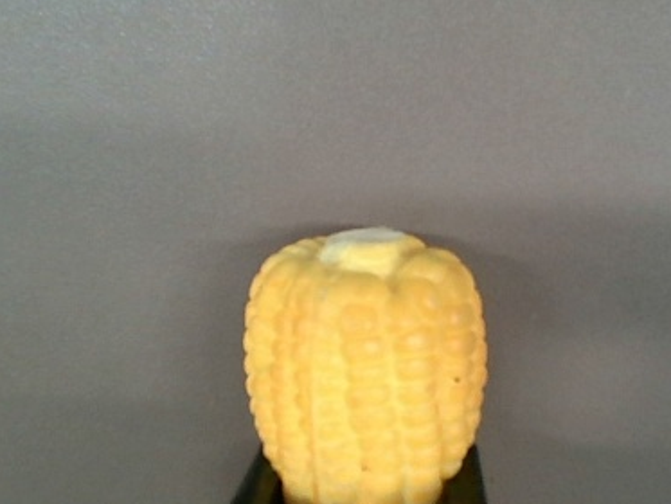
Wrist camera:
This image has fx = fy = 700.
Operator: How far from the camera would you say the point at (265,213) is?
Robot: ~6.5 inches.
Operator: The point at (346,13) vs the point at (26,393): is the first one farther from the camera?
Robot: No.
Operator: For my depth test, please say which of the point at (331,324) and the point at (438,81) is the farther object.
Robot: The point at (438,81).
